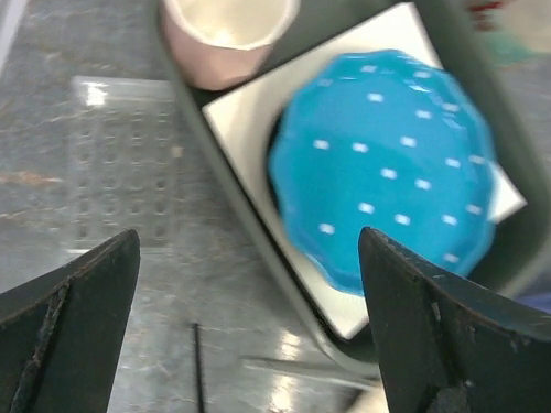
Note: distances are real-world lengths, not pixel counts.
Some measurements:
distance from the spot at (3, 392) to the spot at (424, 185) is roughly thirty-four centimetres
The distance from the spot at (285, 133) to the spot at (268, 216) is seven centimetres.
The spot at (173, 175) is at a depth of thirty-five centimetres.
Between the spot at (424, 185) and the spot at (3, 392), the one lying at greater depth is the spot at (424, 185).
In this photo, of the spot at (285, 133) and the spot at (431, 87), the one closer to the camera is the spot at (285, 133).
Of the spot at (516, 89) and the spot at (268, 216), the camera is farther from the spot at (516, 89).
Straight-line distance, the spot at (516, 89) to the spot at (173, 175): thirty-seven centimetres.
